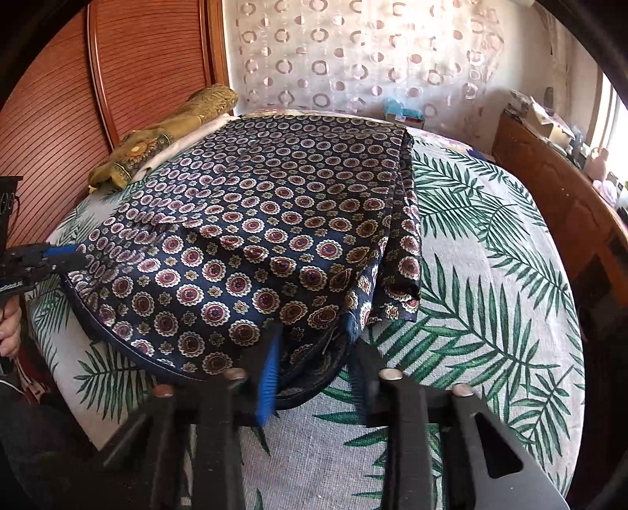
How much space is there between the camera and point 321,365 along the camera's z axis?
97 millimetres

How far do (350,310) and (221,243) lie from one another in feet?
0.287

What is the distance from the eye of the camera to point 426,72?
123.8cm

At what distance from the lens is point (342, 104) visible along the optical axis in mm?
1668

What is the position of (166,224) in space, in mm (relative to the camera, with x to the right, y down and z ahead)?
(-108, -32, 155)

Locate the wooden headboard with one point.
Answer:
(118,71)

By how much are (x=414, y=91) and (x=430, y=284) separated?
6.587 feet

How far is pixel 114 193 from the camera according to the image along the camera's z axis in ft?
0.791

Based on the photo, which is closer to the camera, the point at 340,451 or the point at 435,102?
the point at 340,451

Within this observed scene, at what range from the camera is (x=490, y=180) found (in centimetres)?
22.3

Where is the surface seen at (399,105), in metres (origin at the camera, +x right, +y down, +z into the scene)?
(0.666, -1.245, 1.480)

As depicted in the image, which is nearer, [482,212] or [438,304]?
[438,304]

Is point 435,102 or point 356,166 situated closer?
point 356,166

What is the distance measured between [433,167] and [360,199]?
0.452 feet

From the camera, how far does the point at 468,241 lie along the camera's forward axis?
0.158m

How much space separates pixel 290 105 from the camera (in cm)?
177.8

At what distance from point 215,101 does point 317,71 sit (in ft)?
5.708

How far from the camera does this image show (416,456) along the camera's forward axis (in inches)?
1.62
